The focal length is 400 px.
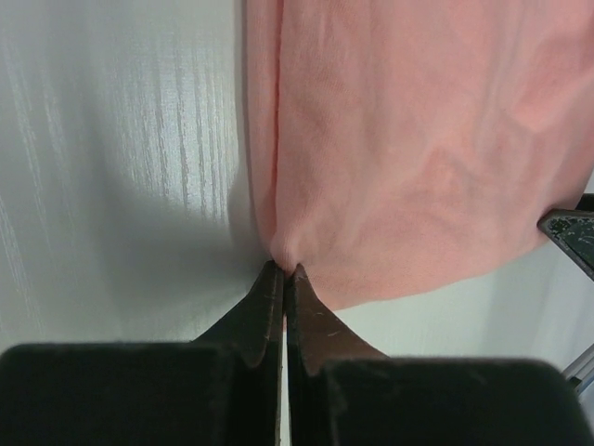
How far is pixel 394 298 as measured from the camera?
0.19 metres

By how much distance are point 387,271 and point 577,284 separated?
327 mm

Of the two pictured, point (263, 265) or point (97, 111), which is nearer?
point (97, 111)

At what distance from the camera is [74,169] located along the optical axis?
0.323 feet

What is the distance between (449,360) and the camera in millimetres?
33

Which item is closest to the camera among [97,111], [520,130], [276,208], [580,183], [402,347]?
[97,111]

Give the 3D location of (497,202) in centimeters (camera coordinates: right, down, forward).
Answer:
(10.2, -1.1, 20.6)

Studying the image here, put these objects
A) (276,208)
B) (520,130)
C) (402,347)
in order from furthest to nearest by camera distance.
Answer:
(402,347), (520,130), (276,208)

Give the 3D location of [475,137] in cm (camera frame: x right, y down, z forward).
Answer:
(7.9, -3.8, 18.0)

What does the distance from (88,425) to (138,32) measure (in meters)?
0.10

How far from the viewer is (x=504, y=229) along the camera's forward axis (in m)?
0.22

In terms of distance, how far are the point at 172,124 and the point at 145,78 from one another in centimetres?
1.4

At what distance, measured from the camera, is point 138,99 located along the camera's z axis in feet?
0.34

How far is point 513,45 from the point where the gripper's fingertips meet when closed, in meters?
0.14

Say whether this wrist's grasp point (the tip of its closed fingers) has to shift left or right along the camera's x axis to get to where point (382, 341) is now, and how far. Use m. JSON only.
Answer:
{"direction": "right", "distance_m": 0.050}

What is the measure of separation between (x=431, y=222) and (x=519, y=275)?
0.16 m

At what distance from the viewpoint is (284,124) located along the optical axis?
0.416ft

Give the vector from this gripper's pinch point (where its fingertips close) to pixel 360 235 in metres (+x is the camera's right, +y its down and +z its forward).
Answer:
(0.029, -0.015, 0.005)

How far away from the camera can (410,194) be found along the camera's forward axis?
0.16 metres

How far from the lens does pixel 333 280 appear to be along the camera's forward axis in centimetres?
15.8

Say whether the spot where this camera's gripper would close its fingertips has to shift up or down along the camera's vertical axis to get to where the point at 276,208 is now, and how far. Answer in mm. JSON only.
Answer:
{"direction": "up", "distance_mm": 24}

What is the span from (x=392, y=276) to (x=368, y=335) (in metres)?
0.04

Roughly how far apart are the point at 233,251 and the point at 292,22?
2.91 inches

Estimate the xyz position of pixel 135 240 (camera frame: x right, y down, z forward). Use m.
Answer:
(-0.047, 0.005, 0.114)

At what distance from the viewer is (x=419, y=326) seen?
0.756ft

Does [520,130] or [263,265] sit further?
[520,130]

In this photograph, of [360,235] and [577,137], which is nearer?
[360,235]
